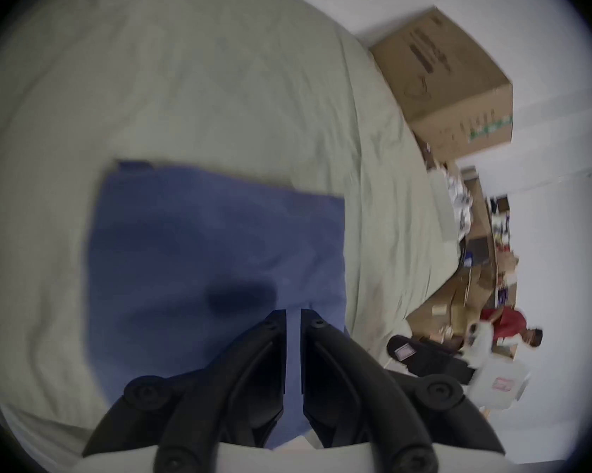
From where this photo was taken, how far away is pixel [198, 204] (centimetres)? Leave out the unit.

13.9

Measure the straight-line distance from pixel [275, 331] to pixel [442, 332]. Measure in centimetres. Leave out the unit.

142.2

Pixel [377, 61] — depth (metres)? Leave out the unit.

0.686

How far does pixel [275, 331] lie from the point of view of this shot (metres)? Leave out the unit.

0.089

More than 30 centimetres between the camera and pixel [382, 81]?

yes

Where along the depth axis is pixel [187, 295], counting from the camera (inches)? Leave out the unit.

5.1

